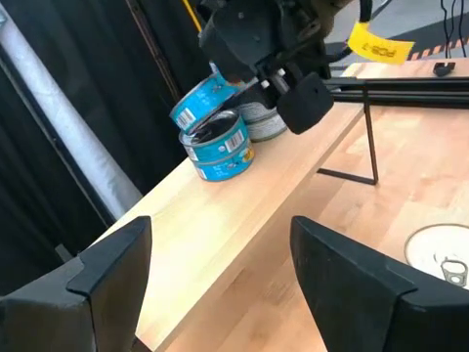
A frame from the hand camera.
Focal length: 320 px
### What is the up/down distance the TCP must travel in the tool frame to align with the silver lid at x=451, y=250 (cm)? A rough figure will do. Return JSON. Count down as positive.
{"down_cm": 13}

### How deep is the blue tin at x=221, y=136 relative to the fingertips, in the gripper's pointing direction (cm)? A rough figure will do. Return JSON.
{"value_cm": 28}

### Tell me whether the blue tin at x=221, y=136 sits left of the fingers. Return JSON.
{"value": false}

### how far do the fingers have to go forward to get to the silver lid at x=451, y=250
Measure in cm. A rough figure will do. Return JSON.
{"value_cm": 19}

